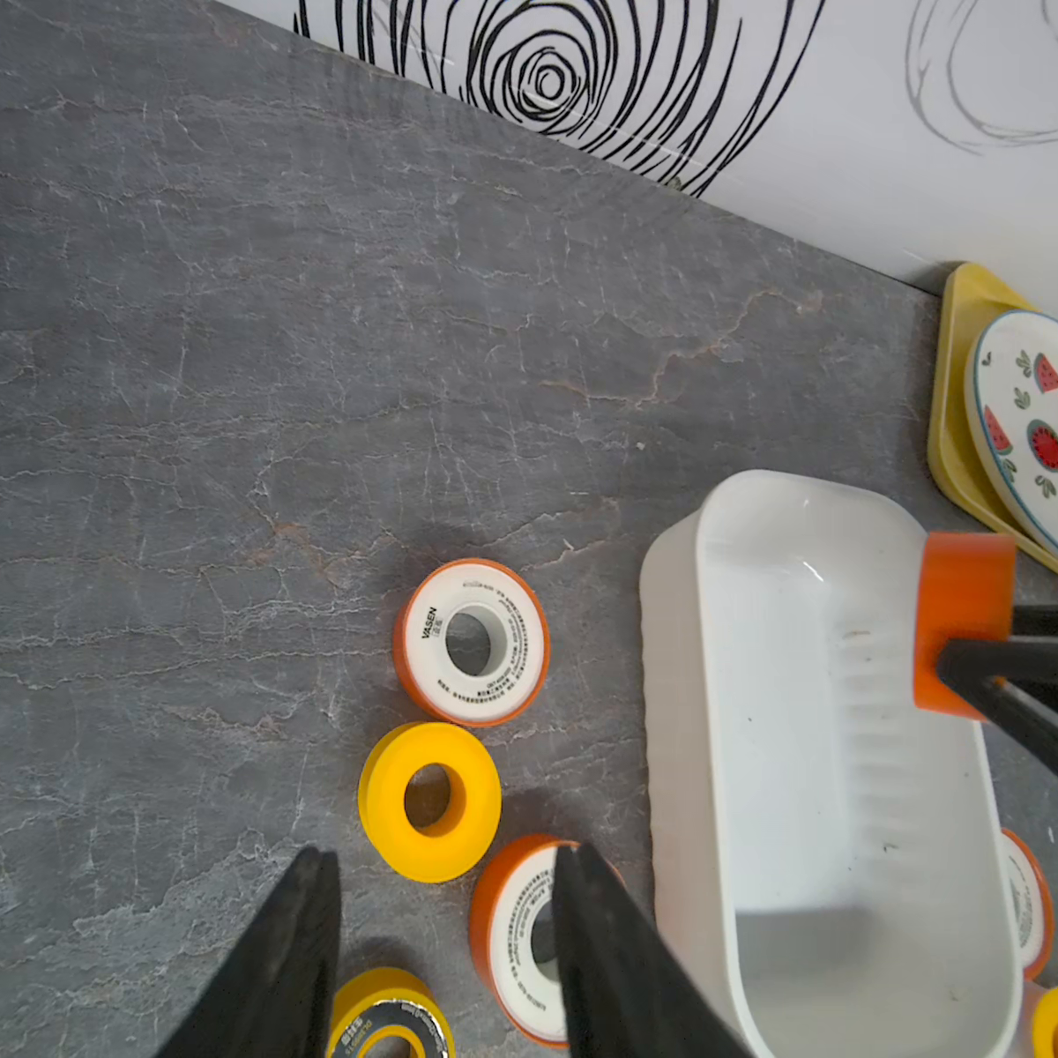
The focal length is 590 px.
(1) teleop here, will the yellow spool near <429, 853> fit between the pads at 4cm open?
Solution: no
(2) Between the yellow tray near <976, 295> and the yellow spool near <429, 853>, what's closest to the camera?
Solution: yellow spool
